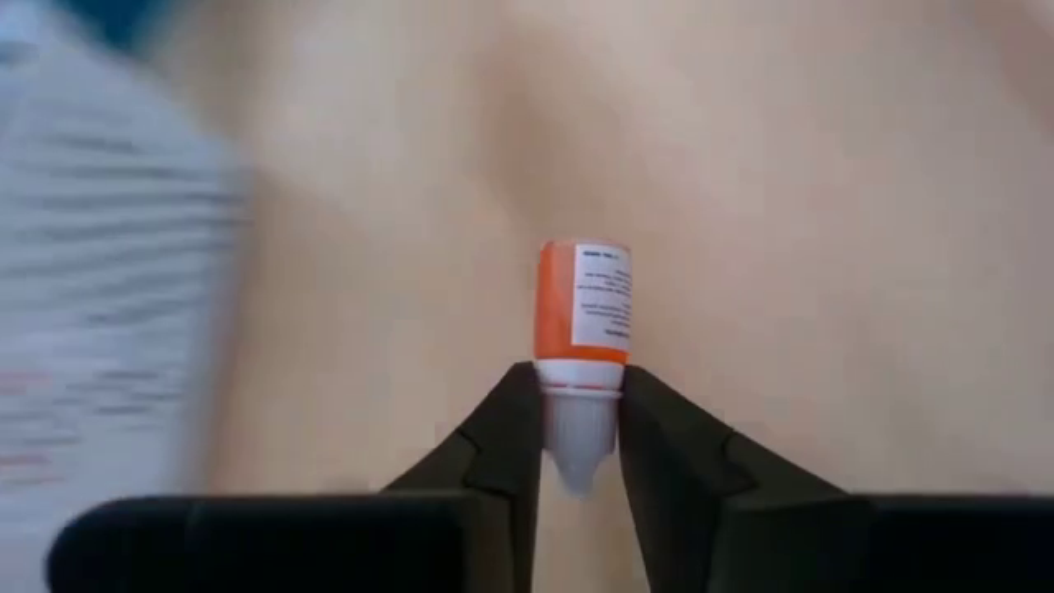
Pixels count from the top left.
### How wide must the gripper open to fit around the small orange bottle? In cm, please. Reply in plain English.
Probably around 1.7 centimetres.

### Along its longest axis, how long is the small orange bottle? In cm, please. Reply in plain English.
Estimated 4.8 centimetres.

